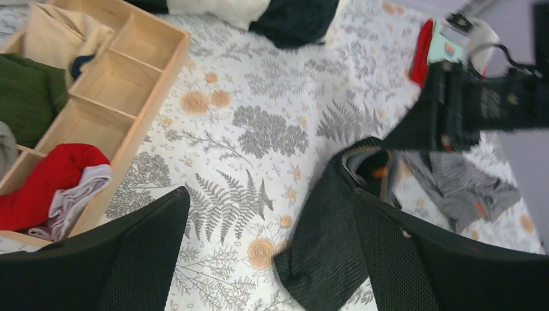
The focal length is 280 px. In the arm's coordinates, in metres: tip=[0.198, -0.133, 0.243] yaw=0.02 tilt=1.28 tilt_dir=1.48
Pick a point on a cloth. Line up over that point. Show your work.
Cloth: pixel (65, 35)
Where the gripper would land: (209, 238)
Offset right in the image: about -0.186 m
Offset up in the image: about 0.198 m
Image right, in the arm's axes = (cos(yaw), sin(yaw)) = (cos(0.02), sin(0.02)) = (1.000, 0.020)
Image up, in the arm's axes = (-sin(yaw), cos(yaw)) = (-0.020, 1.000)
Move = offset right * image right + offset up * image up = -0.186 * (1.000, 0.020) + 0.198 * (-0.020, 1.000) = (-0.190, 0.194) m
Goal = tip + move = (0.198, -0.133) + (-0.190, 0.194) = (0.008, 0.061) m
Length of the move = sqrt((-0.190)^2 + 0.194^2) = 0.272 m
Lined up to begin with (within 0.02 m)? 0.272 >= 0.02, so no
